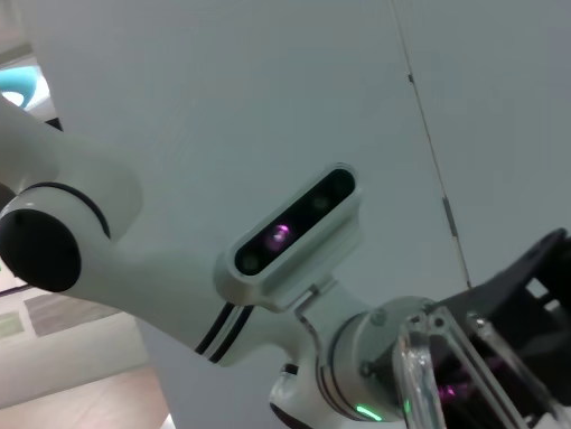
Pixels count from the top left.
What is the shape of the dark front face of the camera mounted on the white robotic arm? Elongated with rounded ends
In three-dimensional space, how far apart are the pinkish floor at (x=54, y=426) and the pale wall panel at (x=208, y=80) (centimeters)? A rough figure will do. 285 cm
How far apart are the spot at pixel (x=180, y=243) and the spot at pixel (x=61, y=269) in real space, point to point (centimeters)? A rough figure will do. 38 cm
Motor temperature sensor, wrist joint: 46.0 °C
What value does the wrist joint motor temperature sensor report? The wrist joint motor temperature sensor reports 46.0 °C.
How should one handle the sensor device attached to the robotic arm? Handle it gently and avoid touching or scratching its dark front face.
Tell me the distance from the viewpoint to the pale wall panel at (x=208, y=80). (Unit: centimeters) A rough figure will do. 71 cm
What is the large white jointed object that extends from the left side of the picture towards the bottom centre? It is a robotic arm.
